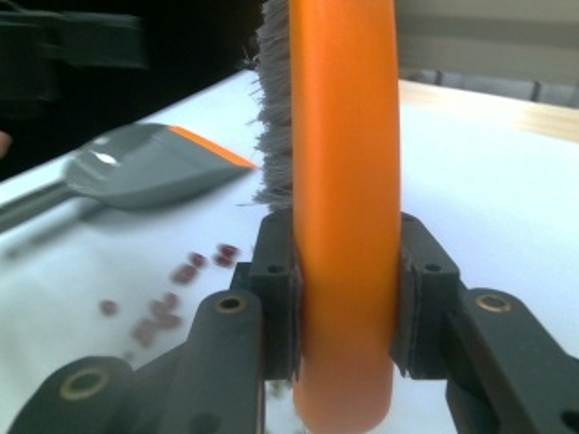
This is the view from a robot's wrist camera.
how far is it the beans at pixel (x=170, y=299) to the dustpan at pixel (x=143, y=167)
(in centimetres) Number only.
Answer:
21.3
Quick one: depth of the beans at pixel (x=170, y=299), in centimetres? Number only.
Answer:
27.1
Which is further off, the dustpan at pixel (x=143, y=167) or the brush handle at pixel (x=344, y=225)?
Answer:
dustpan
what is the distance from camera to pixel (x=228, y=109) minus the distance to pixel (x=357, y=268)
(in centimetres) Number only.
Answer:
44.3
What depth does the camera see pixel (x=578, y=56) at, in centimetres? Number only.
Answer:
114.1
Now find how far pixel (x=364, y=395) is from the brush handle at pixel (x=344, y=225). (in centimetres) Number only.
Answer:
3.9
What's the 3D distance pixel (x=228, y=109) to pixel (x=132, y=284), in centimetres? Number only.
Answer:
30.3
